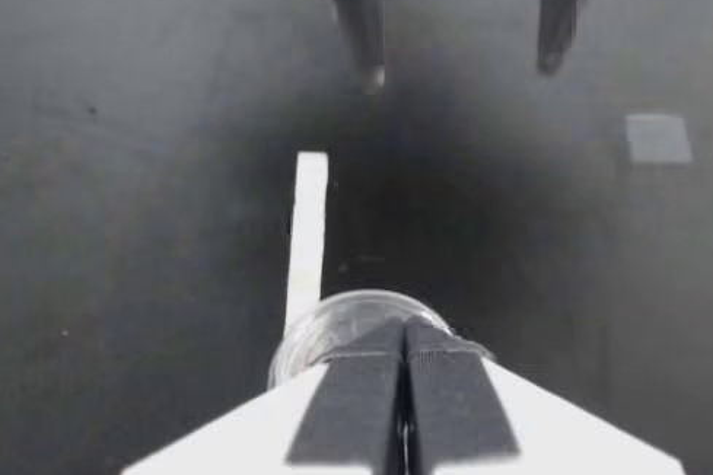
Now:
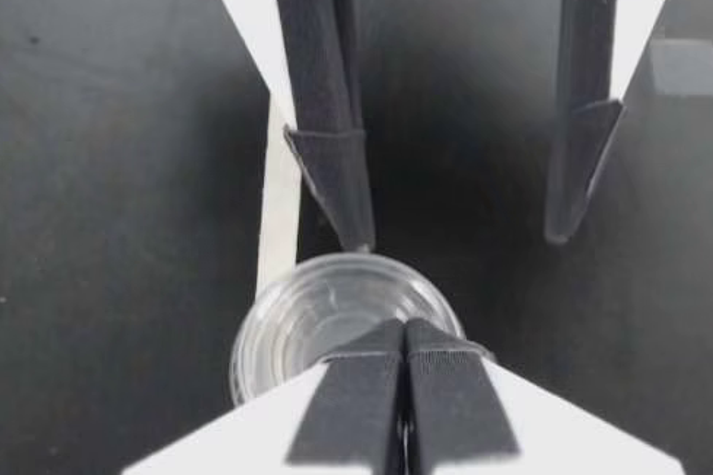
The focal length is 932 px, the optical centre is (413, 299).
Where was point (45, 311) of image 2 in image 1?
[102, 342]
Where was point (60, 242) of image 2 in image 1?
[115, 284]
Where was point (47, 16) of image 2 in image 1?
[103, 91]
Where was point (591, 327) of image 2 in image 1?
[577, 359]
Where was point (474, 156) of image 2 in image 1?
[475, 213]
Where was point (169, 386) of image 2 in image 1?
[210, 408]
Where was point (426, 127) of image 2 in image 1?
[433, 188]
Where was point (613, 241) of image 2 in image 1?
[595, 286]
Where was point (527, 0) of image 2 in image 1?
[519, 80]
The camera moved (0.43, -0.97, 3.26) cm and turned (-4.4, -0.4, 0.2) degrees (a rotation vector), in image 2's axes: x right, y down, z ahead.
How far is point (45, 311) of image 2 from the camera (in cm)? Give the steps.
Match in image 1: (102, 342)
Lens distortion: small
With the camera's turn undone = (102, 342) rotated by (4.4, 0.4, -0.2) degrees = (109, 271)
Shift in x = 109 − 45 = 64 px
Pixels from centre = 109 − 413 = -304 px
Depth = (focal length × move right − pixels from centre × move ahead) ÷ shift = (932 × 0.43 − (-304) × 3.26) ÷ 64 = (400.76 − (-991.04)) ÷ 64 = 1391.8 ÷ 64 = 21.7 cm
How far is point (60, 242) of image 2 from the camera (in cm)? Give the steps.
Match in image 1: (115, 284)
Lens distortion: small
With the camera's turn undone = (115, 284) rotated by (4.4, 0.4, -0.2) degrees = (121, 213)
Shift in x = 121 − 60 = 61 px
Pixels from centre = 121 − 413 = -292 px
Depth = (focal length × move right − pixels from centre × move ahead) ÷ shift = (932 × 0.43 − (-292) × 3.26) ÷ 61 = (400.76 − (-951.92)) ÷ 61 = 1352.68 ÷ 61 = 22.2 cm
